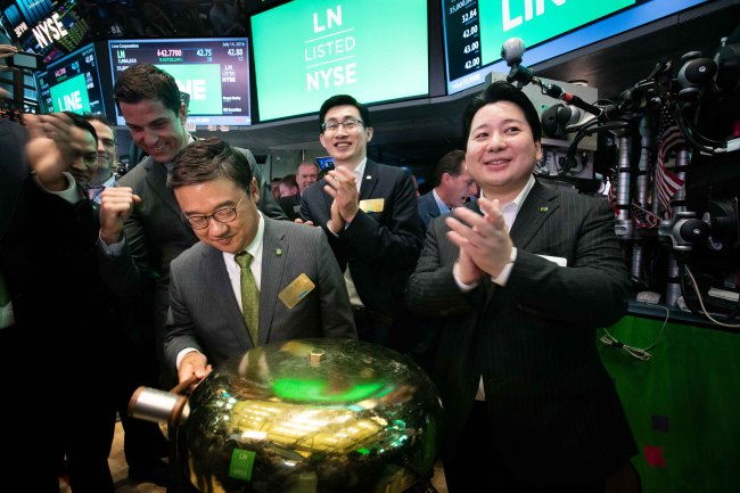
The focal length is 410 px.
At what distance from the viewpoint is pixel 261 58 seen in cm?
484

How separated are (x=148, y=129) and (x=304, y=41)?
2955 mm

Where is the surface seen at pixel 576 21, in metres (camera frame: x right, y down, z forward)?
(1.31, -1.43, 2.58)

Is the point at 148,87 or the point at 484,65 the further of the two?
the point at 484,65

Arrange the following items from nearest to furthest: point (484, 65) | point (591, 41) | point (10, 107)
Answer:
1. point (10, 107)
2. point (591, 41)
3. point (484, 65)

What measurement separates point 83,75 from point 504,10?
5.92 meters

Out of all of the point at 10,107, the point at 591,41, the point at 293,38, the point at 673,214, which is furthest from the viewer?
the point at 293,38

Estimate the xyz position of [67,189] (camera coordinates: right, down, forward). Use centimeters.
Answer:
(-102, -19, 138)

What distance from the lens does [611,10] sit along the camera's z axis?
2402 mm

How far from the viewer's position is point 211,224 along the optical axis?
133 cm

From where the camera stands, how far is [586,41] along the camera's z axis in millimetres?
2547

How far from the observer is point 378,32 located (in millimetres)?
3873

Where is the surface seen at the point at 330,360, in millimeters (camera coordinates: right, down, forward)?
(-73, 212, 760)

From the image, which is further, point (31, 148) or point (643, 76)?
point (643, 76)

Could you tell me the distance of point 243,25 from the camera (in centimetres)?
596

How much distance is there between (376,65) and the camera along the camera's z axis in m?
3.96

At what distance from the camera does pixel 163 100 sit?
190cm

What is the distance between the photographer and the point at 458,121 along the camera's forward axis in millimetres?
4484

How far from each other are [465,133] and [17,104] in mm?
1455

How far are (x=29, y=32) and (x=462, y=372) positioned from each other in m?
10.1

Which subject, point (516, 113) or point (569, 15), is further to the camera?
point (569, 15)

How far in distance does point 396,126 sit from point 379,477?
451 centimetres

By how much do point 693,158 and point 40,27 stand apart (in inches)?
383
